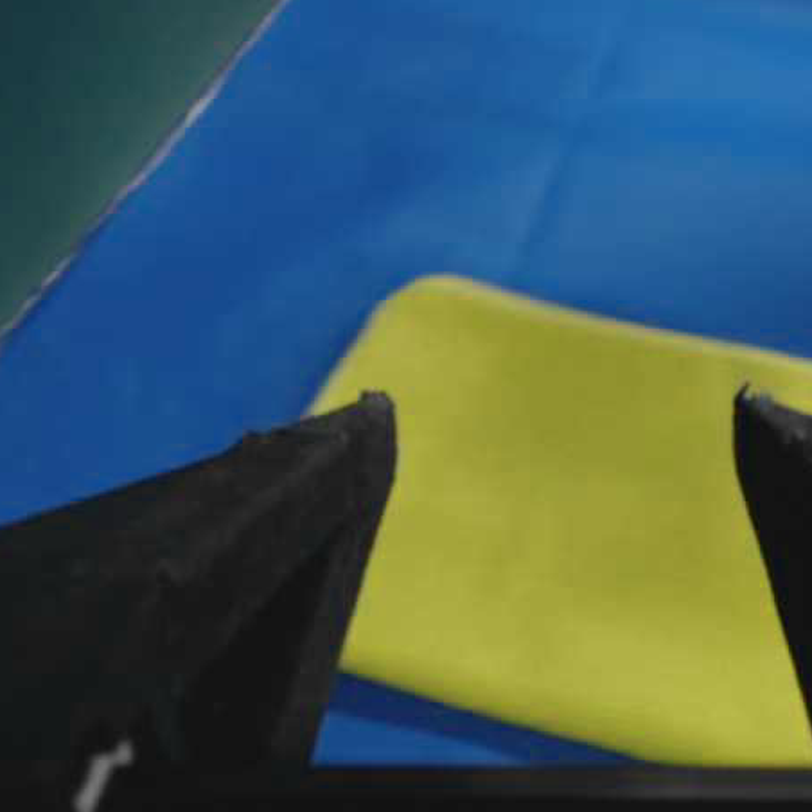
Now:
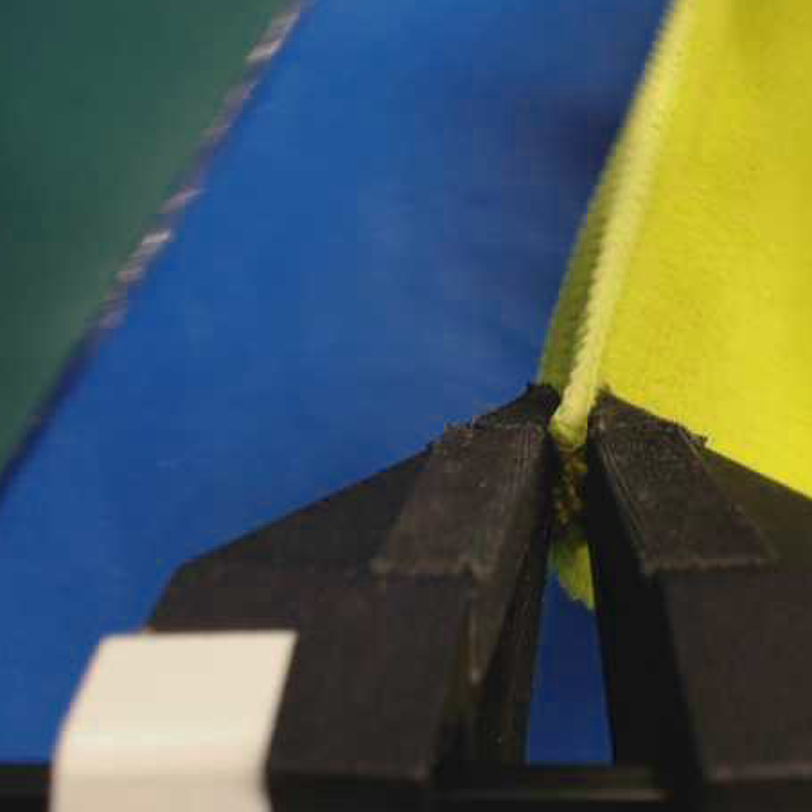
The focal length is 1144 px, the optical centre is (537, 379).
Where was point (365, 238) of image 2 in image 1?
[93, 404]
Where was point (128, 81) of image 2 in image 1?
out of view
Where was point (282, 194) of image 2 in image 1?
[41, 380]
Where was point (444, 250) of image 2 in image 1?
[144, 410]
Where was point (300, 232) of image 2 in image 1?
[50, 401]
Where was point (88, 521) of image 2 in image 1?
out of view
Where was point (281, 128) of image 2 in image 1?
[44, 343]
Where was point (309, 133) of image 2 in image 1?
[63, 346]
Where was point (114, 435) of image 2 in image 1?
out of view
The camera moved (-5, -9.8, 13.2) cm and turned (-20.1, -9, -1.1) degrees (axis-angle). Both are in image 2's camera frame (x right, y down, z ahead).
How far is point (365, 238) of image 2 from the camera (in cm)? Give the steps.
Match in image 1: (93, 404)
Lens distortion: small
With the camera's turn undone = (93, 404) rotated by (20.1, 9, 1.1) degrees = (276, -11)
Parallax in y = -11 − 238 = -249 px
Pixels from centre = -11 − 379 = -390 px
Depth = (focal length × move down − pixels from centre × move ahead) ÷ parallax = (1144 × (-9.8) − (-390) × 13.2) ÷ (-249) = (-11211.2 − (-5148)) ÷ (-249) = -6063.2 ÷ (-249) = 24.4 cm
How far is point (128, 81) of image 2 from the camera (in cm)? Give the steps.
Match in image 1: out of view, so can't triangulate
Depth by eye ≈ 25.1 cm
